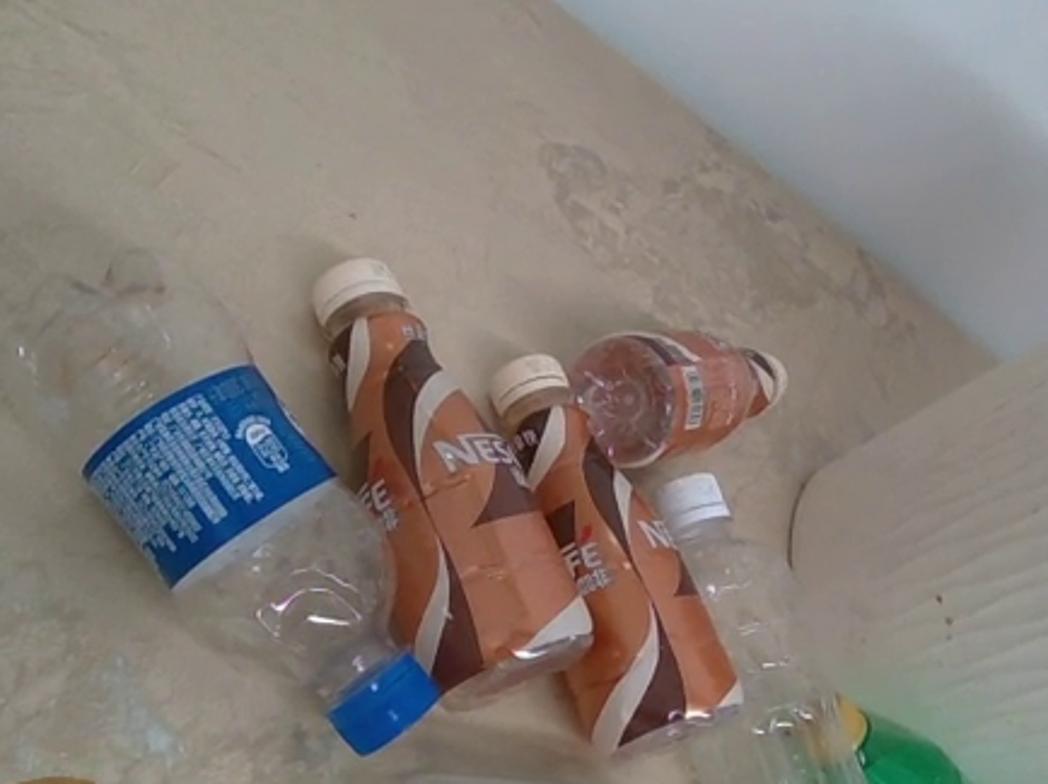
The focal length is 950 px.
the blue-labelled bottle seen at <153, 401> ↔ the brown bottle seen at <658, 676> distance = 0.184 metres.
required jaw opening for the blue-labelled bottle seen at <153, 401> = 0.052 metres.
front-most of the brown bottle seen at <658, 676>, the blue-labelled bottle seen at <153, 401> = The blue-labelled bottle.
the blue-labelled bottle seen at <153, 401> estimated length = 0.156 metres.
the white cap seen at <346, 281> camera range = 0.344 metres.
